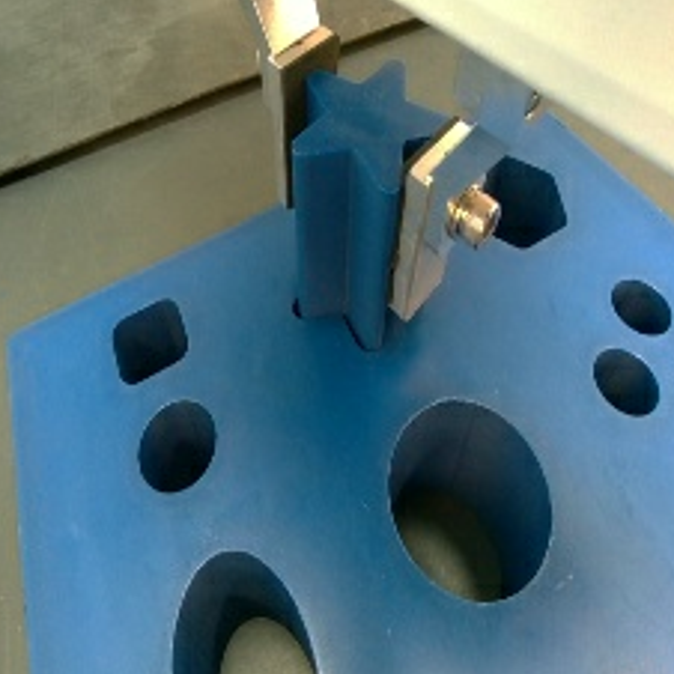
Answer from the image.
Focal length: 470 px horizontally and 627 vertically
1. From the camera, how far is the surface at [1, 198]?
About 26.8 cm
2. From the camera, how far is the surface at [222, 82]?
About 30.5 cm
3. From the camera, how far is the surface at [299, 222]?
About 12.5 cm
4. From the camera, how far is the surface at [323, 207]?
About 12.3 cm
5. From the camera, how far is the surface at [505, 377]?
About 14.5 cm
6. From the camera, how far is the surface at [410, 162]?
About 11.0 cm
